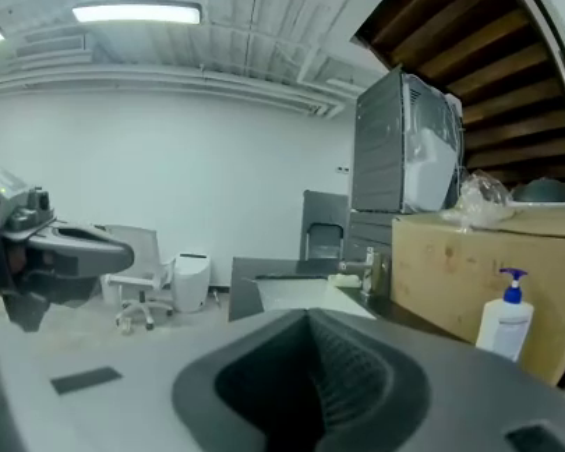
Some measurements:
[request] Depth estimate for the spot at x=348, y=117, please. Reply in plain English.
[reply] Maybe 2.89 metres.
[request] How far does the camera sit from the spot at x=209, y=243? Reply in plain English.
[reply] Roughly 2.57 metres.
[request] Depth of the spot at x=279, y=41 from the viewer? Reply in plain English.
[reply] About 1.60 metres from the camera.
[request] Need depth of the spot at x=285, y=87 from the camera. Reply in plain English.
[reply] The depth is 2.24 metres.
